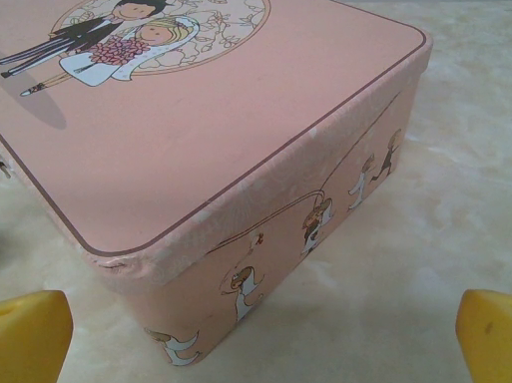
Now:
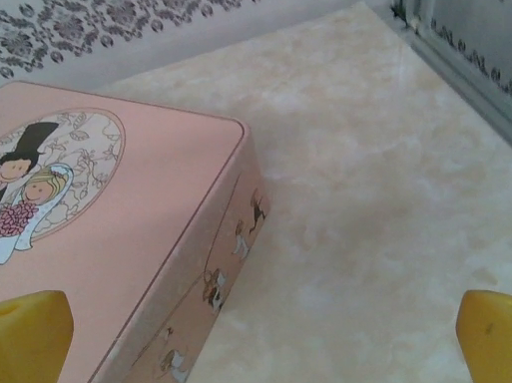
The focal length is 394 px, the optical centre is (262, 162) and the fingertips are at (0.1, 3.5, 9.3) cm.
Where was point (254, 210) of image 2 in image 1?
[386, 155]
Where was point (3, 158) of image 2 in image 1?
out of view
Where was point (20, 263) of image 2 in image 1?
[112, 91]
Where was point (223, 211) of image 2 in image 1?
[368, 125]
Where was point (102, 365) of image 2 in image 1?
[182, 224]
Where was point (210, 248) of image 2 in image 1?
[338, 162]
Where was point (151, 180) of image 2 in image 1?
[293, 55]
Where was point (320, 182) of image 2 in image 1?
[467, 160]
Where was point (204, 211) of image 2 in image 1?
[358, 104]
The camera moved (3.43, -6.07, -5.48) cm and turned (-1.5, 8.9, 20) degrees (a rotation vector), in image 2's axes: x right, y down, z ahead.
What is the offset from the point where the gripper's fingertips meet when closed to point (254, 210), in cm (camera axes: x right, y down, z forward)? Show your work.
In image 1: (386, 155)
Lens distortion: small
Without the rotation = (386, 155) rotated by (1.5, -8.9, -20) degrees = (312, 115)
Parallax in y = 115 − 210 = -95 px
Pixels from centre = 115 − 162 = -47 px
Depth = (focal length × move down − pixels from centre × move ahead) ÷ parallax = (394 × (-6.07) − (-47) × (-5.48)) ÷ (-95) = (-2391.58 − 257.56) ÷ (-95) = -2649.14 ÷ (-95) = 27.9 cm
Right of the camera = (x − centre x) × depth ÷ focal length = (254 − 262) × 27.9 ÷ 394 = -0.6 cm
Down from the camera = (y − centre y) × depth ÷ focal length = (210 − 162) × 27.9 ÷ 394 = 3.4 cm
From the fingertips = (right, down, depth) − fingertips = (-0.6, 3.4, 27.9) − (0.1, 3.5, 9.3) = (-0.7, -0.1, 18.6) cm
Between the fingers? no
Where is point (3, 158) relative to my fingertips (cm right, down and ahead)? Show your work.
In image 1: out of view, so can't triangulate
Depth ≈ 26.9 cm
Right of the camera ≈ -17.9 cm
Down from the camera ≈ -0.3 cm
From the fingertips = (right, down, depth) − fingertips = (-17.9, -0.3, 26.9) − (0.1, 3.5, 9.3) = (-18.0, -3.8, 17.6) cm
Between the fingers? no
